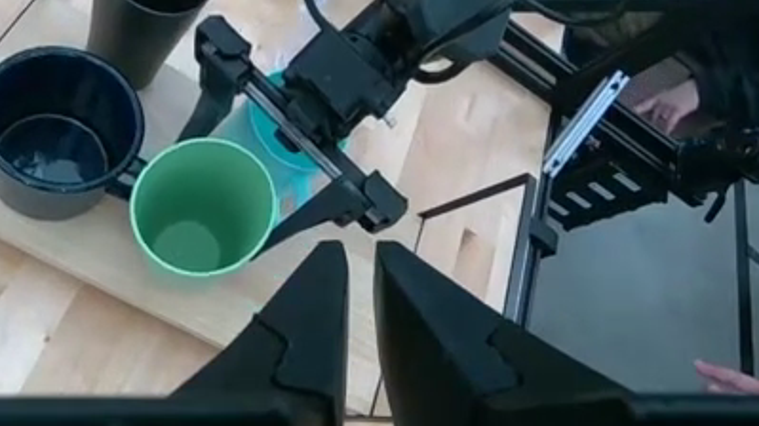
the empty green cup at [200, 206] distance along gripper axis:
32.2 cm
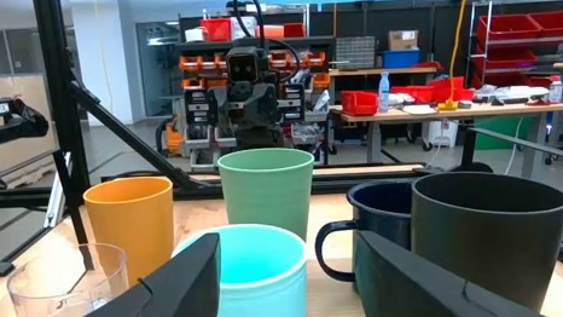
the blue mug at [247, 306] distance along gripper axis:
7.8 cm
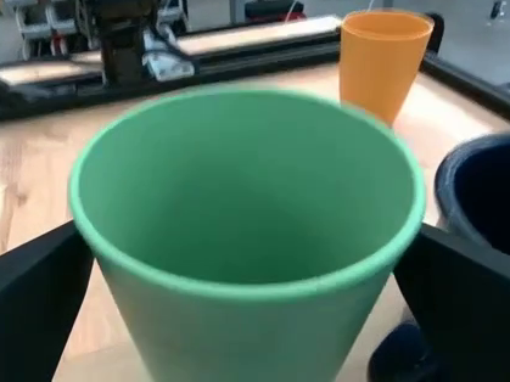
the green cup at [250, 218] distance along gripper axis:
4.0 cm
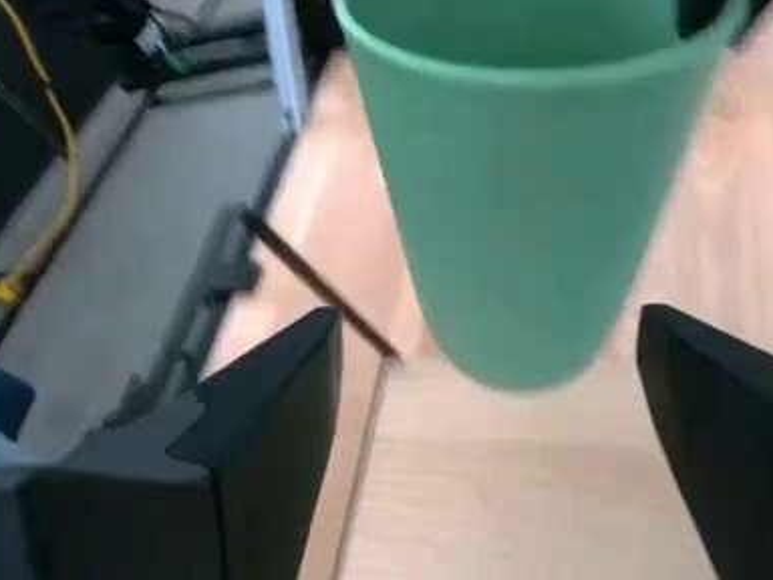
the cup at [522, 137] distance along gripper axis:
2.1 cm
